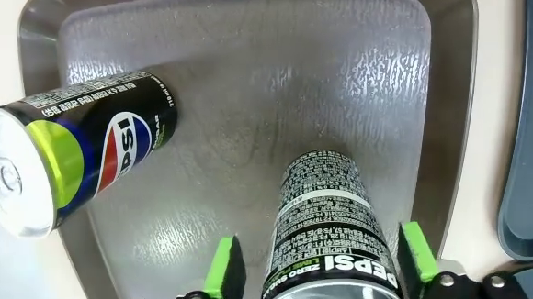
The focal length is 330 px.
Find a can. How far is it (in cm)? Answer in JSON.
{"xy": [332, 298], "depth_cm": 9.9}
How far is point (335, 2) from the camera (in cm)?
17.0
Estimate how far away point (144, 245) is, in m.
0.240
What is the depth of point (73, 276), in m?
0.267
